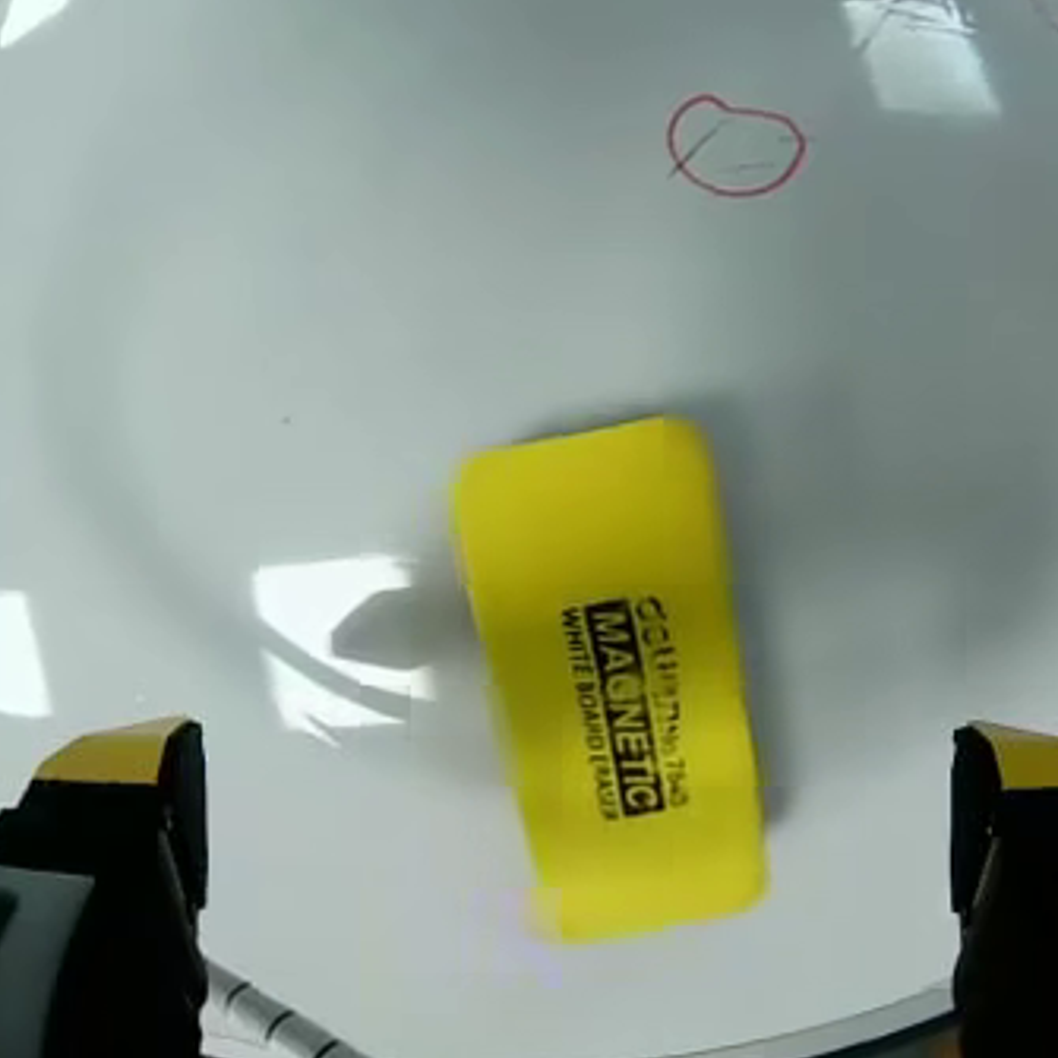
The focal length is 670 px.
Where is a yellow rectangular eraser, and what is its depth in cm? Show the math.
Pixel: (595, 551)
Opposite edges: (495, 705), (737, 658)
Size in the image = √((737 - 495)² + (705 - 658)²) = 247 px
Real size ≈ 4.7 cm
Distance = focal length × real size / size in the image = 670 × 4.7 / 247 = 12.7 cm
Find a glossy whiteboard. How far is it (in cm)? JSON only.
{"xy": [784, 71], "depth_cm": 15.1}
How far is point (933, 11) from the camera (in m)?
0.151
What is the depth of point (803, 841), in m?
0.142
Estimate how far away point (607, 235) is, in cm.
15.1
